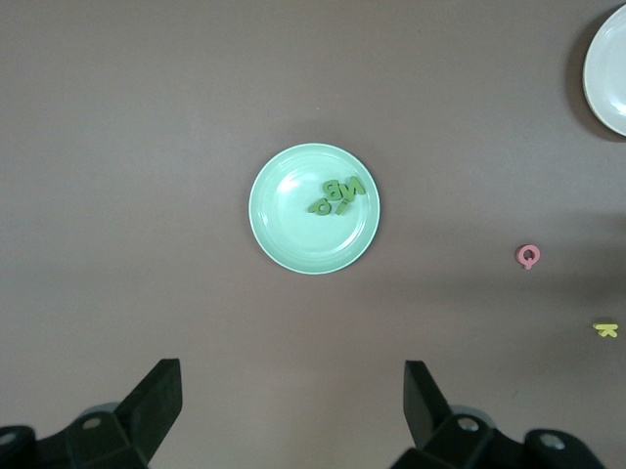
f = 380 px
When the surface at (477,434) and the surface at (595,191) are compared by camera distance, the farther is the surface at (595,191).
The 3D distance between the surface at (603,172) and the surface at (304,328) comes to 52.9 cm.
distance from the surface at (160,110) to the surface at (164,85) is roughly 3.9 cm
From the lens, the surface at (304,328) is about 62.8 cm away.
In camera coordinates, the surface at (21,275) has a depth of 63.5 cm.
The surface at (160,110) has a depth from the camera of 59.2 cm.
